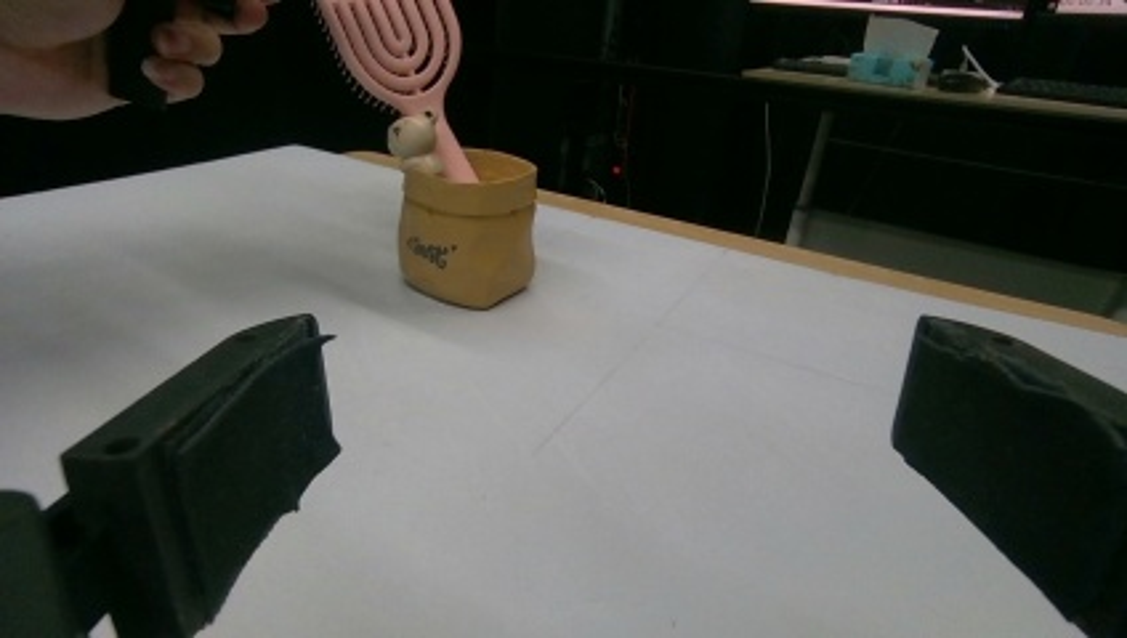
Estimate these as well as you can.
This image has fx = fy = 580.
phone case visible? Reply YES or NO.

NO.

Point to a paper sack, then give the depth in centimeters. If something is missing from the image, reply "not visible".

column 469, row 232, 31.4 centimeters

